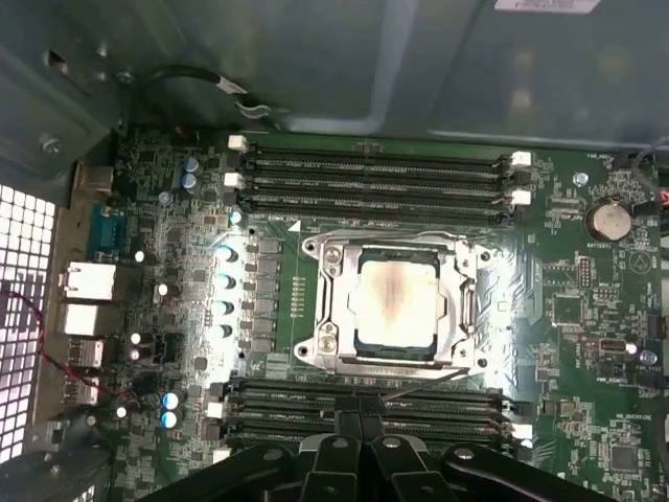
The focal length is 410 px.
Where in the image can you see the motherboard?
(585, 315)

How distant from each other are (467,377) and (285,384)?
0.096 metres

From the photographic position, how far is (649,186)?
21.8 centimetres

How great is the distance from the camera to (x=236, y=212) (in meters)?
0.222

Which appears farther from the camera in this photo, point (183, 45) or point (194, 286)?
point (194, 286)

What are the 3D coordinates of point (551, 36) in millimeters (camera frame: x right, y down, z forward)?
(76, -77, 142)

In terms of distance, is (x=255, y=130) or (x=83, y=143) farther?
(x=255, y=130)

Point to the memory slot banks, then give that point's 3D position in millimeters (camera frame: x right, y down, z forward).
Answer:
[376,173], at (23, -46, 228)

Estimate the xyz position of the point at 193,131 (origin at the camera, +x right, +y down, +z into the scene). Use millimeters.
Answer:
(-80, -71, 236)

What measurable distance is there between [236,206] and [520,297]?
0.521ft

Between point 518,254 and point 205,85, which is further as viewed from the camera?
point 518,254

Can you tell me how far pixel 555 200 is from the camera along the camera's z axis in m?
0.229

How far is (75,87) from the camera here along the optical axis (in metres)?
0.159

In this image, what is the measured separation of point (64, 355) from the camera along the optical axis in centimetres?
20.2

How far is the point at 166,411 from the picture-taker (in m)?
0.213

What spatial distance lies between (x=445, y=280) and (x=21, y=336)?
0.651 feet

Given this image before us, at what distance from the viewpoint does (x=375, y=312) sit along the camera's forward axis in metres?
0.215

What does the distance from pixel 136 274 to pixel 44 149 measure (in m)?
0.080

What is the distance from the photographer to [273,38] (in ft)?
0.524
